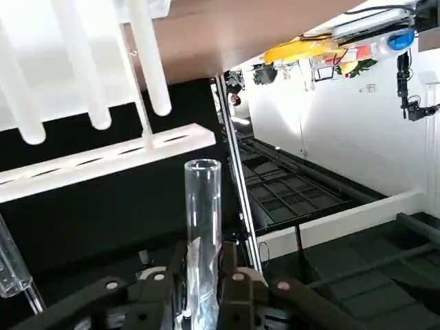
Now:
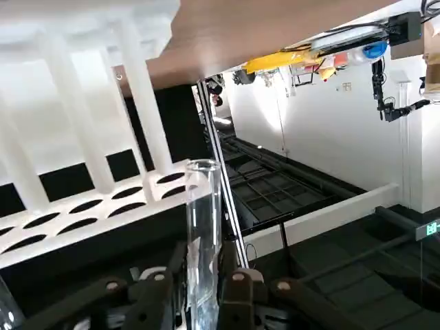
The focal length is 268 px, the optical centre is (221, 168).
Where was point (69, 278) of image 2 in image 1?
[84, 264]
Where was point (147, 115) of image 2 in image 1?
[146, 52]
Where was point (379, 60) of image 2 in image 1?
[406, 53]
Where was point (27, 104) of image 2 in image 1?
[32, 47]
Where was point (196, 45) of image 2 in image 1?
[208, 14]
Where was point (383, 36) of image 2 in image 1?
[411, 24]
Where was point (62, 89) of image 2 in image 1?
[61, 18]
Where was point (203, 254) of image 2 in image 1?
moved
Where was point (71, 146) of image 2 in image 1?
[75, 94]
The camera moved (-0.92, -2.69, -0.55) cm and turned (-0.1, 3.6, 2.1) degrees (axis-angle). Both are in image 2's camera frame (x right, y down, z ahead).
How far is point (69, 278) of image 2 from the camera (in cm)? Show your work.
Same point in image 1: (84, 264)
Lens distortion: small
With the camera's turn undone = (84, 264) rotated by (0.1, -3.6, -2.1) degrees = (66, 272)
Parallax in y = 272 − 278 = -6 px, too small to triangulate
Estimated depth ≈ 133.6 cm
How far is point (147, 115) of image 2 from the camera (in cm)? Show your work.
Same point in image 1: (146, 52)
Lens distortion: small
With the camera's turn undone = (146, 52) rotated by (0.1, -3.6, -2.1) degrees = (123, 52)
Parallax in y = 52 − 115 = -63 px
Pixels from centre = 52 − 168 = -116 px
Depth = (focal length × move down − pixels from centre × move ahead) ÷ parallax = (268 × (-2.69) − (-116) × (-0.55)) ÷ (-63) = (-720.92 − 63.8) ÷ (-63) = -784.72 ÷ (-63) = 12.5 cm
